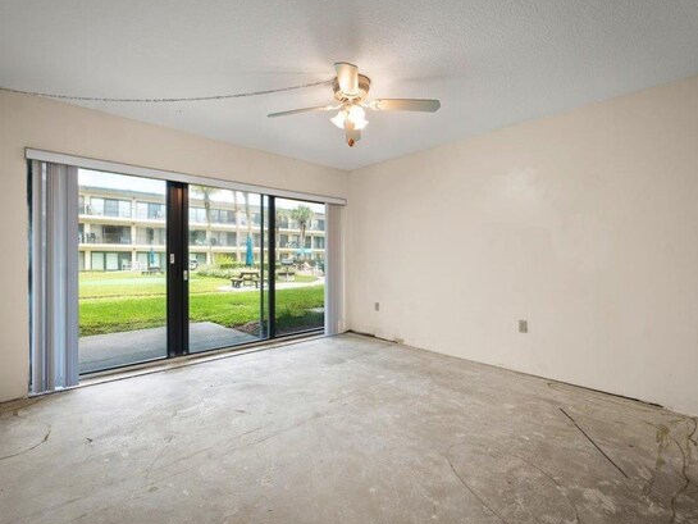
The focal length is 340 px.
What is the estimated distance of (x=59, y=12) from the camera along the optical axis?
181 centimetres

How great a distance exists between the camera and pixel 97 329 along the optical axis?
18.3ft

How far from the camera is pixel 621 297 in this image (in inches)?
121

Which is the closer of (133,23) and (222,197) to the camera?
(133,23)

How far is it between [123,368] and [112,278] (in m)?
2.91

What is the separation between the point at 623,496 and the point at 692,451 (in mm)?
831

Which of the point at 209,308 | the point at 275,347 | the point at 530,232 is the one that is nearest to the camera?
the point at 530,232

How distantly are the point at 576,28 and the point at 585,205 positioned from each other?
1.62 m

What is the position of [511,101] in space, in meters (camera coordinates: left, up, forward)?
(-1.42, 1.41, 3.09)

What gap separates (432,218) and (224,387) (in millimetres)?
3047

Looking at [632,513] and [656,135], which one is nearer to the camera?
[632,513]

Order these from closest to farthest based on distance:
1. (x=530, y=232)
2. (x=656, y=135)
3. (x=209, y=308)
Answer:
1. (x=656, y=135)
2. (x=530, y=232)
3. (x=209, y=308)

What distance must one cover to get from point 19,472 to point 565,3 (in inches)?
155

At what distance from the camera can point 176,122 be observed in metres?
3.35

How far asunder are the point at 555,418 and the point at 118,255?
6.02 m

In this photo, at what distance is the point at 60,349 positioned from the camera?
2852 mm

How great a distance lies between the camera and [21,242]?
2664 millimetres

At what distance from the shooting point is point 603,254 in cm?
315

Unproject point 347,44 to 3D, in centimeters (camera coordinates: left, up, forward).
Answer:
(2, 139, 217)

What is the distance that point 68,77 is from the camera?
244 cm

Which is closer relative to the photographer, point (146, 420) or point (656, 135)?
point (146, 420)

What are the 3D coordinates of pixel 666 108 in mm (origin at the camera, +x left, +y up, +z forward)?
(-2462, 1201, 2823)

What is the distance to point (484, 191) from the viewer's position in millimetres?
3901
